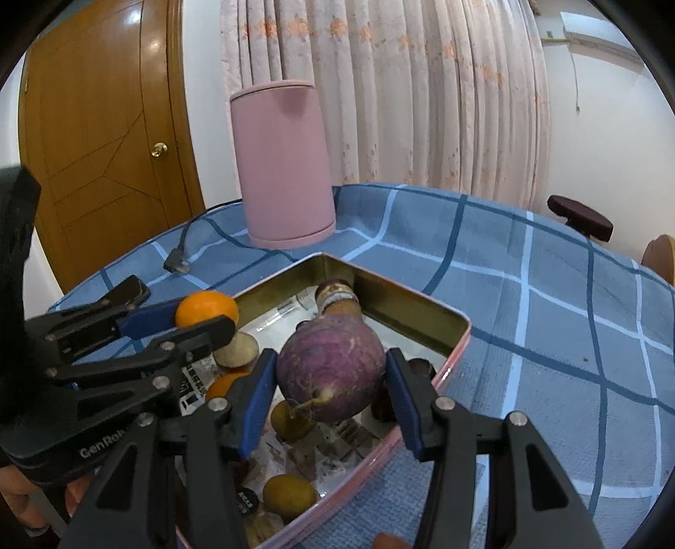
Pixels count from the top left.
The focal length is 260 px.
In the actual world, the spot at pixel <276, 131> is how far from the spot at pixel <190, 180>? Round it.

80 cm

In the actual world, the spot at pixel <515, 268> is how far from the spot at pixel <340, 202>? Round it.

29 cm

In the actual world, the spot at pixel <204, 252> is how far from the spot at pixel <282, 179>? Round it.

16 cm

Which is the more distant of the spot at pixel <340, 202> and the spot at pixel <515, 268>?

the spot at pixel <340, 202>

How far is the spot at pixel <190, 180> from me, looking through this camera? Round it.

85 cm

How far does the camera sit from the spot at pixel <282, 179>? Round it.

30 cm

